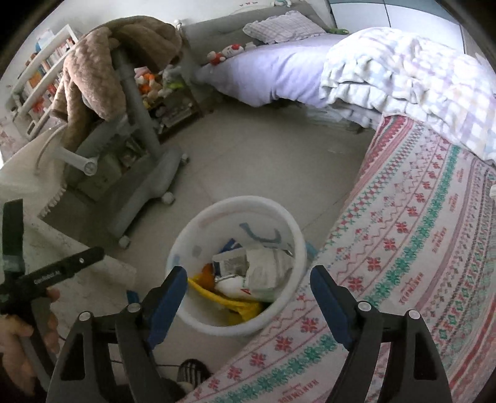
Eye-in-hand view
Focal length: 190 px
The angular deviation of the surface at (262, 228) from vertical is 6 deg.
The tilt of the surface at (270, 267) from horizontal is 23 deg.
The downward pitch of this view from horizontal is 46 deg.
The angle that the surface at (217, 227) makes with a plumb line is 8 deg.
